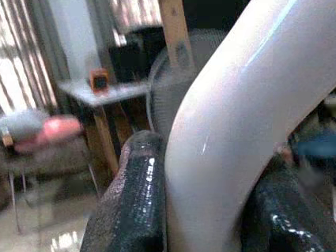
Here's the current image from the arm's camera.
Input: What's the as-the-crow-flies distance from the spot at (198, 114) to the spot at (158, 70) in inches? A rough figure will do. Reply in plain English.
Output: About 31 inches, straight-line.
Input: Check whether the distance from the camera to the dustpan at (234, 122) exceeds 6 inches.
Output: Nope
Input: I need to know: is the spot at (183, 21) over 80 inches from the camera?
Output: Nope
Input: Looking at this photo, what's the depth of the spot at (158, 70) in inches? A rough figure will do. Reply in plain English.
Output: 33 inches.
Input: In three-dimensional space, how far apart are the spot at (238, 142) and the spot at (234, 35) in inches? A rough figure will do. Reply in plain English.
Output: The distance is about 1 inch.
Input: how far away is the dustpan at (234, 122) from the spot at (183, 21)
[inches] A rough figure will do. Reply in plain English.
Output: I'd say 40 inches.
Input: Can you estimate how far the spot at (262, 207) is from the spot at (244, 91) in inches? A rough figure will do. Reply in plain English.
Output: I get 1 inch.
